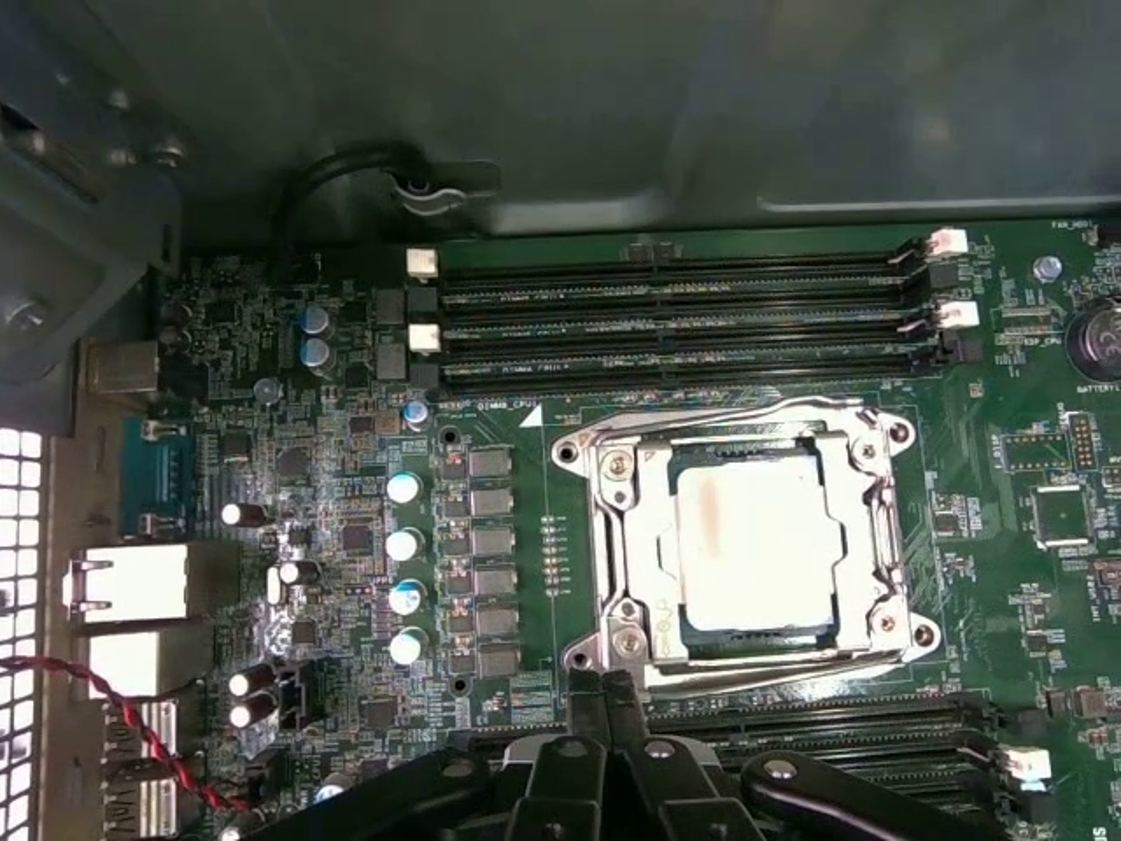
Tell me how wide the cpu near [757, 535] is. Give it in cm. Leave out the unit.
4.4
